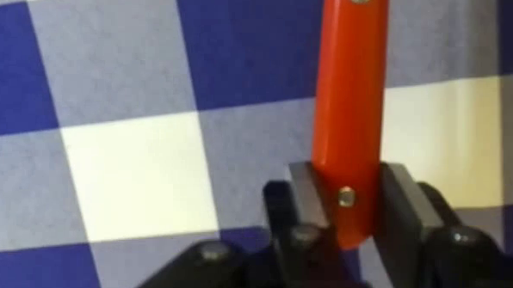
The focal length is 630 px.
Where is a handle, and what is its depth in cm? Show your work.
Location: (353, 66)
Opposite edges: (318, 73), (383, 77)
Size in pixels = sqrt((383 - 318)^2 + (77 - 73)^2) = 65 px
Actual size ≈ 1.6 cm
Distance = focal length * actual size / size in pixels = 630 * 1.6 / 65 = 15.5 cm
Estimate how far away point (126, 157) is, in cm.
20.6
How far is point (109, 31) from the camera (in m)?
0.191
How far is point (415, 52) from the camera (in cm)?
18.4
